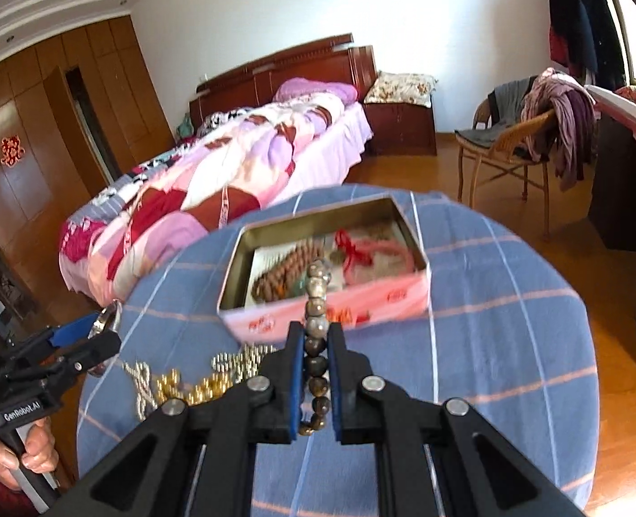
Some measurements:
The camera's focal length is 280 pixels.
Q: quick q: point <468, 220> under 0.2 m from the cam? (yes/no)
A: No
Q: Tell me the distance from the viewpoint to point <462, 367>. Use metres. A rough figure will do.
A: 0.19 m
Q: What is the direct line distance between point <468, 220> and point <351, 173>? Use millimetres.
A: 1736 mm
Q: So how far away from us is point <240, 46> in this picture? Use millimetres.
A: 2060 mm
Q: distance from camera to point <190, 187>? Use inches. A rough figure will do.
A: 34 in
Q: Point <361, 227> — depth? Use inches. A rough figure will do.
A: 14 in
